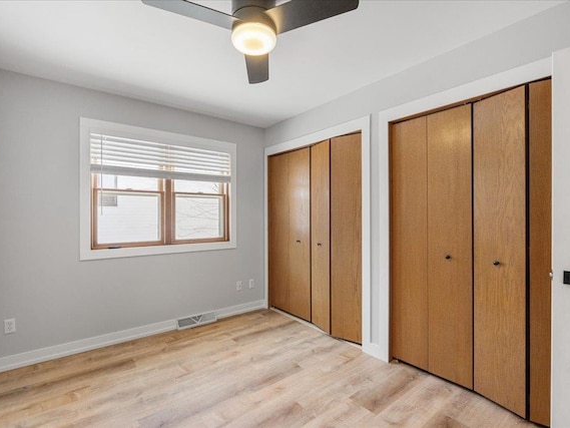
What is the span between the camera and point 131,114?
119 inches

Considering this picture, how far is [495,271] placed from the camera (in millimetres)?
2034

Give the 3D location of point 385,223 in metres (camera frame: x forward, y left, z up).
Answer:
(2.64, -0.89, -0.08)

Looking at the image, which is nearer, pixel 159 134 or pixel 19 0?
pixel 19 0

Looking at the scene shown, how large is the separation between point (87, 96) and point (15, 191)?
108 centimetres

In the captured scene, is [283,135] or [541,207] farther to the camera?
[283,135]

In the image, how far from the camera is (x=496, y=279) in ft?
6.65

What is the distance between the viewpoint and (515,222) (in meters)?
1.93

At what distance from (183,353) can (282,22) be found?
2.78 metres

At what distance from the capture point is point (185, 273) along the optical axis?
134 inches

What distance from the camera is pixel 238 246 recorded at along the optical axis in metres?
3.87

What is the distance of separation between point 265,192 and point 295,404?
8.72 feet

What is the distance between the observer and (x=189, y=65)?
2.39m

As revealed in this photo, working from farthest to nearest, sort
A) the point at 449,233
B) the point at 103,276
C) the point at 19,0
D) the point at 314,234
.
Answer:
the point at 314,234 → the point at 103,276 → the point at 449,233 → the point at 19,0

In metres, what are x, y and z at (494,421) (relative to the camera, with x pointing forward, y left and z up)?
(1.87, -1.31, -1.30)

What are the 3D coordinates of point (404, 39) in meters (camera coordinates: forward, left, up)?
(2.09, -0.84, 1.24)

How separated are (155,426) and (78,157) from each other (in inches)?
93.9

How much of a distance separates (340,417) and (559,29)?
8.92 feet

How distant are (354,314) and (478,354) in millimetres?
1074

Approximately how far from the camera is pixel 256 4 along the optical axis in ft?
4.88

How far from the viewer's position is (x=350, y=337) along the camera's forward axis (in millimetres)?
2972

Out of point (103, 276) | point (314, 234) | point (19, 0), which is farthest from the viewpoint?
point (314, 234)

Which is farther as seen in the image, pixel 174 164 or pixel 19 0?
pixel 174 164
